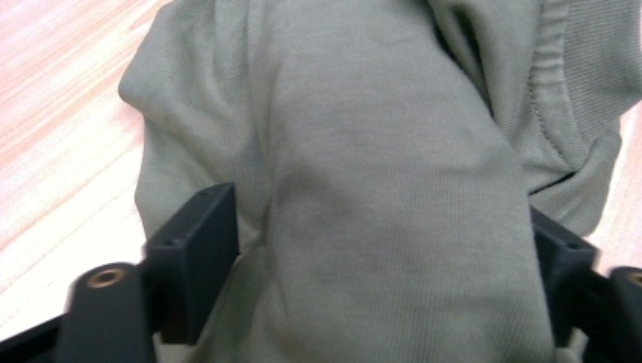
Give the pixel coordinates of the cloth.
394,198
